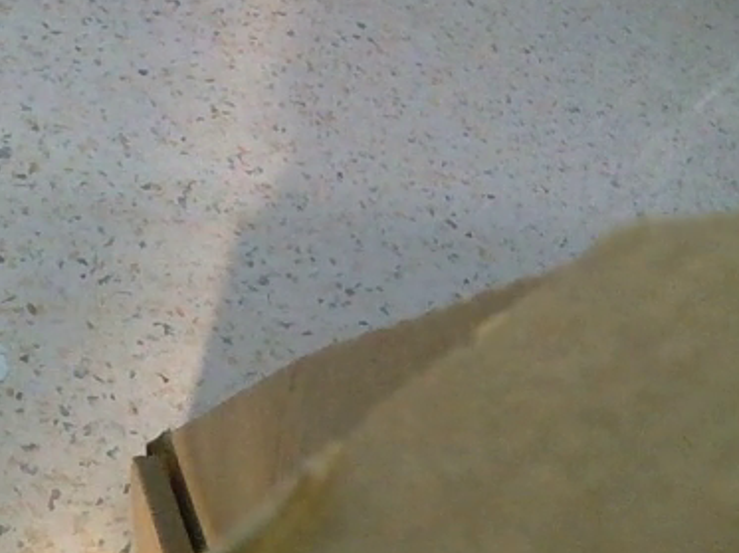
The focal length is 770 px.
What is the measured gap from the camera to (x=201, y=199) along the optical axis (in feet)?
0.793

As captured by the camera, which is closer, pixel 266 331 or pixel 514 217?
pixel 266 331

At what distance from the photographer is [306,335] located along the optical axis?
229 mm

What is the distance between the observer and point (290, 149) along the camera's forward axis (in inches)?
10.71

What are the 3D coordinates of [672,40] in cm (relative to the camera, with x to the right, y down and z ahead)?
(17.1, -13.3, 46.2)

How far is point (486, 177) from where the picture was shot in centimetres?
31.2

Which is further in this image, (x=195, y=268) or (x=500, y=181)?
(x=500, y=181)

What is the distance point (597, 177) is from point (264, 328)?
18.6cm

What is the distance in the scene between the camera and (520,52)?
0.380 metres

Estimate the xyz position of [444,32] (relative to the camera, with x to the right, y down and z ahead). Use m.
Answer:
(0.033, -0.111, 0.362)

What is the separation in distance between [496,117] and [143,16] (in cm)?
15.2

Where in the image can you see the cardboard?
(601, 520)

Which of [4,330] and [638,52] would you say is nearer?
[4,330]

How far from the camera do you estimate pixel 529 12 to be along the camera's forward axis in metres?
0.408

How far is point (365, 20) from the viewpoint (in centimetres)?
33.9

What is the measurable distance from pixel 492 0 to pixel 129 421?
297mm

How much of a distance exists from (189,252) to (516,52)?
0.219 metres

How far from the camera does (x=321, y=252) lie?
0.251 m
